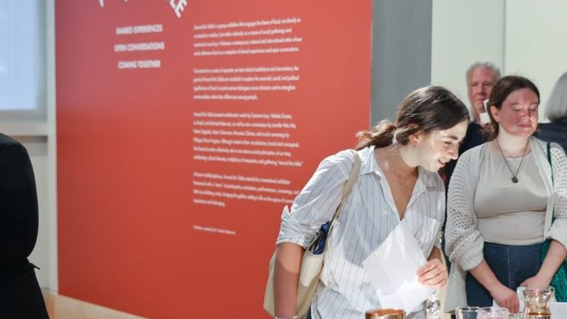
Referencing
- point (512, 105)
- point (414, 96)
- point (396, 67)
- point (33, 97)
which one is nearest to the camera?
point (414, 96)

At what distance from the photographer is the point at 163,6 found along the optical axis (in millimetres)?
6644

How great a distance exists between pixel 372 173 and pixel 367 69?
2.00 metres

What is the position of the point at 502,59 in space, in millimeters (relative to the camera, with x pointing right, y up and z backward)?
(1847, 845, -9833)

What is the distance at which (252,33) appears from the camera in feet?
19.5

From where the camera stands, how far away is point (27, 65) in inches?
320

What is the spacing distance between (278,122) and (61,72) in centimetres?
245

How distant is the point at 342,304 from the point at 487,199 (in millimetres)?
1096

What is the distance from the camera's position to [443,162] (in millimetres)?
3162

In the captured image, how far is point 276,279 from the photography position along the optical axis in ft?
10.8

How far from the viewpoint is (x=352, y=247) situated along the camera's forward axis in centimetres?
323

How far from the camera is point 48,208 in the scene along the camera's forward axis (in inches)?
318

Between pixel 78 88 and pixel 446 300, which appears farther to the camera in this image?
pixel 78 88

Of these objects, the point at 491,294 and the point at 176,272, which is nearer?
the point at 491,294

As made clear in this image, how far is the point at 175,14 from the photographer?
654 cm

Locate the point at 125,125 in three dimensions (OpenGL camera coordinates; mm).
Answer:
(-936, 200, -7069)

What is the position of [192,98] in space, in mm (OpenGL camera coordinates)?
(-487, 330, -6410)

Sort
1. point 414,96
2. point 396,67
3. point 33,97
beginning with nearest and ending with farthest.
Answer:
point 414,96 < point 396,67 < point 33,97

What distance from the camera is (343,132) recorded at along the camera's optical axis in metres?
5.35

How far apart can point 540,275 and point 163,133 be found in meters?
3.12

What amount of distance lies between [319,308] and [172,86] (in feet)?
11.4

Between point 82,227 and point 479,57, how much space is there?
3.80 meters

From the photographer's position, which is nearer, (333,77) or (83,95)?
(333,77)
